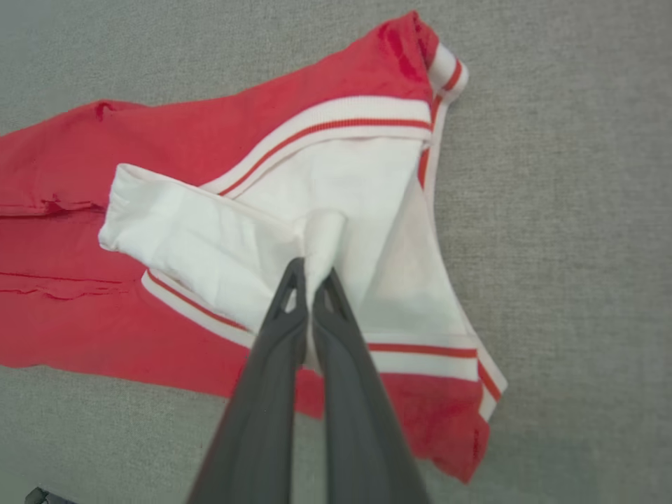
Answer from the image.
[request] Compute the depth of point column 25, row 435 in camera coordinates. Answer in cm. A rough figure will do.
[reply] Maybe 21 cm.
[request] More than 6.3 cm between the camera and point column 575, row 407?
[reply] yes
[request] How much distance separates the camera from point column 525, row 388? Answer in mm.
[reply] About 142 mm.
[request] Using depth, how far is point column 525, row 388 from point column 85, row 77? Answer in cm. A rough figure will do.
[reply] 33 cm
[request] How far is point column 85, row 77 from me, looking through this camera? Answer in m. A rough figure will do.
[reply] Its depth is about 0.23 m.
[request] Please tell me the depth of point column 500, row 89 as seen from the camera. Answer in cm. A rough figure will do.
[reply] 16 cm.
